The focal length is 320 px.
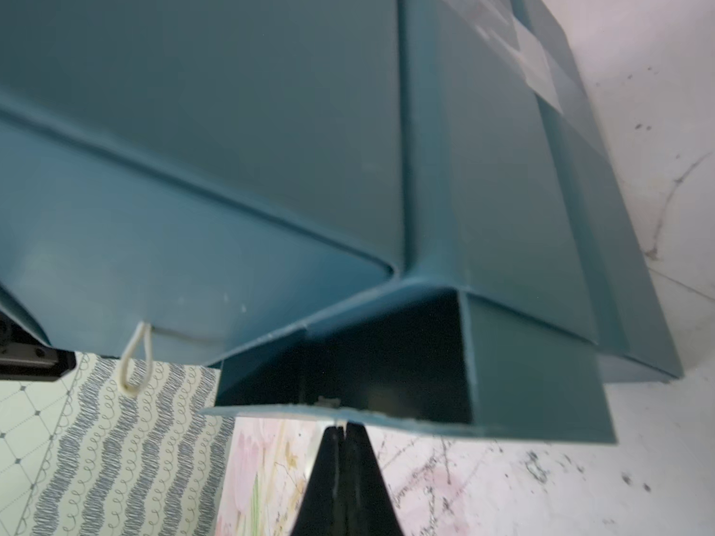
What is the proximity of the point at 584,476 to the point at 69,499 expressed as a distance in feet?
2.154

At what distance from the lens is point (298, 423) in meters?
0.385

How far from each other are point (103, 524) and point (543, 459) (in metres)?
0.635

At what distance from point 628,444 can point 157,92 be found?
0.659ft

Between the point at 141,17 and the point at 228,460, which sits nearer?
the point at 141,17

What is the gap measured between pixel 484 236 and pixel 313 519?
0.200ft

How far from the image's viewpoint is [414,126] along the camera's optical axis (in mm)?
63

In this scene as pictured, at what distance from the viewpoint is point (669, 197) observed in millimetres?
156

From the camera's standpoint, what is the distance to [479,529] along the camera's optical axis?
0.613ft

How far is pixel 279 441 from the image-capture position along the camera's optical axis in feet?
1.371

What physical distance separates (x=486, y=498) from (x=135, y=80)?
9.08 inches

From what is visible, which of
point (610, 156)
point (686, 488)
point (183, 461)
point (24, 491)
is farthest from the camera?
point (183, 461)

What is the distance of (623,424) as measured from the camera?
150 mm

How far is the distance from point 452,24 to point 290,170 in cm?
6.6

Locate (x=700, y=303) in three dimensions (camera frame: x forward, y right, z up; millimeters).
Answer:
(140, 141, -13)

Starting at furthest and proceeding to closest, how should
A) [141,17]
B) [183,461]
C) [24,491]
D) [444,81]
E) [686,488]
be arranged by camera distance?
[183,461], [24,491], [686,488], [444,81], [141,17]

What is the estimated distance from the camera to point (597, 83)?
0.640ft

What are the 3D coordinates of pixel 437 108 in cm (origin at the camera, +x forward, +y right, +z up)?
(6.4, 1.6, 3.0)

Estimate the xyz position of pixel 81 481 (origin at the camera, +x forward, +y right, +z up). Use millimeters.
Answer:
(471, -422, -303)

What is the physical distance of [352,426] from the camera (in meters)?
0.090

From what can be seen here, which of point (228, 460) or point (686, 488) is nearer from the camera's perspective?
point (686, 488)

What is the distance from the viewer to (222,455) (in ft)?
1.946

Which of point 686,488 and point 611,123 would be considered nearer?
point 686,488
